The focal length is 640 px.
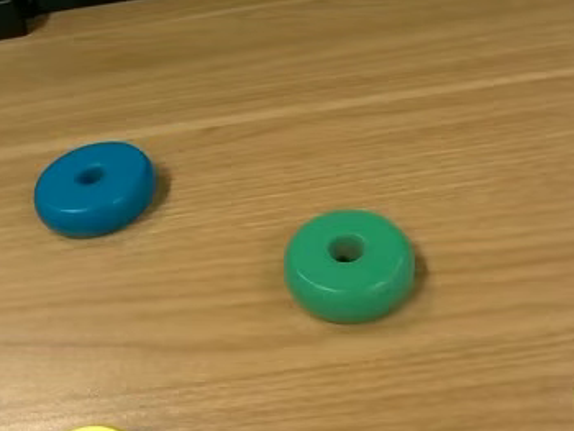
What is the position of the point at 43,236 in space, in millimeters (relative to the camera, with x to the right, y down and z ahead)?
(-134, 11, 349)

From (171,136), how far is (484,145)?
0.192 m

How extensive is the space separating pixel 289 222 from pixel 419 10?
0.849ft

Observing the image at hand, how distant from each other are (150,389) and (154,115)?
0.214 m

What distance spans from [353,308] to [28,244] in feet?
0.605

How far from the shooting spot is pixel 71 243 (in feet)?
1.124

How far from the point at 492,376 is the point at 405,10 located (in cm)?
33.7

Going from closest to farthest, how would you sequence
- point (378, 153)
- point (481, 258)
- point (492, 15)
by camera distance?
point (481, 258) < point (378, 153) < point (492, 15)

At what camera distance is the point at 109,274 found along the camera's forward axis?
1.057 feet

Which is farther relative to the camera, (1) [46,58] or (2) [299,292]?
(1) [46,58]

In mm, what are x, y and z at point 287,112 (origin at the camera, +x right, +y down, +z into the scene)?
(0, -68, 413)

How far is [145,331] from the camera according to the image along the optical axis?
0.293 meters

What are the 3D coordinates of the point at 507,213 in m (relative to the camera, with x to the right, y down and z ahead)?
(0.110, -0.001, 0.321)

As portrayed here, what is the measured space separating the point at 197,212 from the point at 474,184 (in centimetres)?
14.9

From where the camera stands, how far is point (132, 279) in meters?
0.317

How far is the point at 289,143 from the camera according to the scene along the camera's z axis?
0.387 m

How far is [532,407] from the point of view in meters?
0.245

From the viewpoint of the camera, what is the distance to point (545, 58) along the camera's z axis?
42.5cm

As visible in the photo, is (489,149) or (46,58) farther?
(46,58)

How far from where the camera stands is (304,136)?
39.0 centimetres

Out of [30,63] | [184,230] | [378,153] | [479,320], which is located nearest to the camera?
[479,320]

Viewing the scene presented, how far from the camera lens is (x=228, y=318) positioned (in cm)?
29.3
